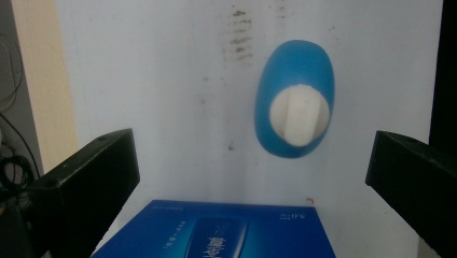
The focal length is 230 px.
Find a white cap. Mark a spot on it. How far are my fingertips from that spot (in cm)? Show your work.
Where the fingertips would meet: at (248, 144), depth ~ 11.4 cm
White cap: at (299, 110), depth ~ 12.5 cm
Forward = object depth - fingertip depth = 12.5 - 11.4 = 1.1 cm
Right of the fingertips ~ 2.8 cm
Down from the fingertips ~ -1.8 cm
Straight-line distance = sqrt(forward**2 + right**2 + down**2) = sqrt(1.1**2 + 2.8**2 + (-1.8)**2) = 3.5 cm
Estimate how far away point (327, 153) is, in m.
0.318
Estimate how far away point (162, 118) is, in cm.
34.3
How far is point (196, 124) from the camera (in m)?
0.336
